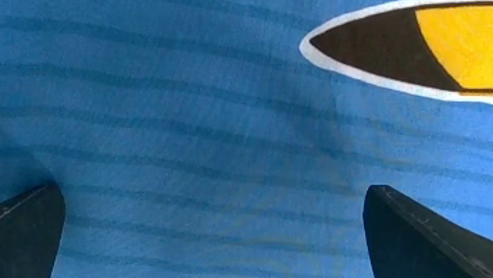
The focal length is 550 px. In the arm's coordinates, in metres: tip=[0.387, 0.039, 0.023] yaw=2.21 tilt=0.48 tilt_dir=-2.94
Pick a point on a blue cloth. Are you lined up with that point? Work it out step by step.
Blue cloth: pixel (210, 249)
Spot straight below the gripper: (209, 188)
Error right in the picture ~ -0.001 m
Error up in the picture ~ -0.021 m
Picture right, in the arm's axes = (cos(yaw), sin(yaw)) = (cos(2.21), sin(2.21)) = (-0.597, 0.803)
Picture up, in the arm's axes = (-sin(yaw), cos(yaw)) = (-0.803, -0.597)
Move = error right * picture right + error up * picture up = -0.001 * (-0.597, 0.803) + (-0.021) * (-0.803, -0.597) = (0.017, 0.012) m
Goal = tip + move = (0.387, 0.039) + (0.017, 0.012) = (0.404, 0.051) m
Distance to move = sqrt(0.017**2 + 0.012**2) = 0.021 m
Lined up (within 0.02 m)? 0.021 >= 0.02, so no
